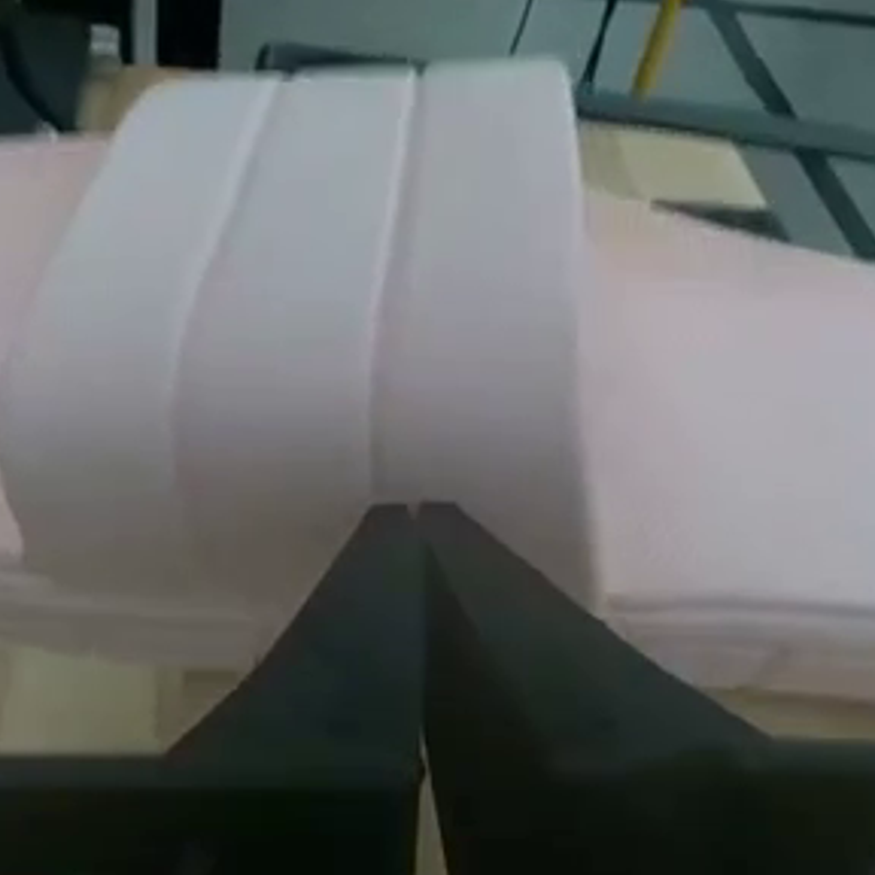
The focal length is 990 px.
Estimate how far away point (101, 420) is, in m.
0.119
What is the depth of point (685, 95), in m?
2.356
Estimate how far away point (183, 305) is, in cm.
12.6
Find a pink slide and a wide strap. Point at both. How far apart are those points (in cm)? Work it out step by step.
Pink slide: pixel (80, 360), depth: about 12.2 cm
Wide strap: pixel (290, 363), depth: about 11.8 cm
Gap across the image: about 2.6 cm
Depth gap = 12.2 - 11.8 = 0.4 cm
Total distance = sqrt(gap across the image^2 + depth gap^2) = sqrt(2.6^2 + 0.4^2) = 2.6 cm
